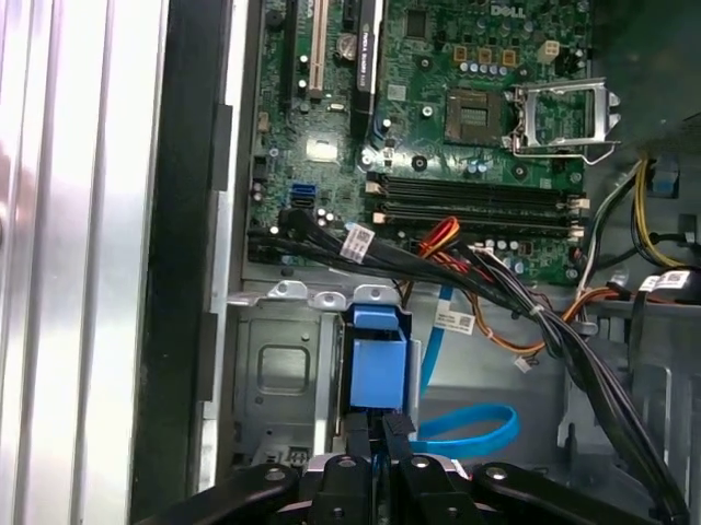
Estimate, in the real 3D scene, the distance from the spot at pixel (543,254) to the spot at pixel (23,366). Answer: Around 15.4 inches
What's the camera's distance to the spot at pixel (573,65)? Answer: Around 12.6 inches
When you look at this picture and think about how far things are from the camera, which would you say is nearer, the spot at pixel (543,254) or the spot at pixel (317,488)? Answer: The spot at pixel (317,488)
